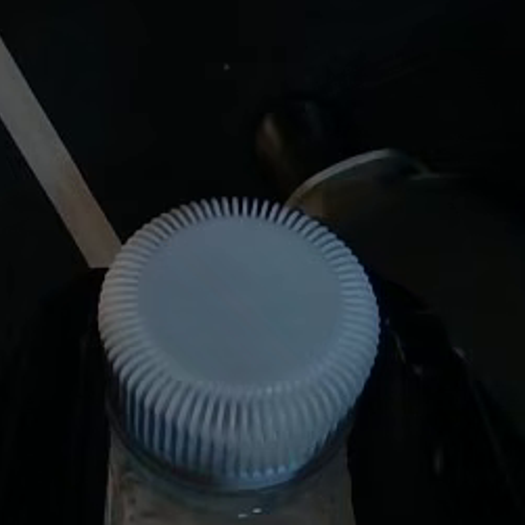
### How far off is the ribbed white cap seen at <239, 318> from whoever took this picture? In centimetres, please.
8.1

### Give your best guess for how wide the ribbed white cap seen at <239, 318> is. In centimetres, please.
2.7

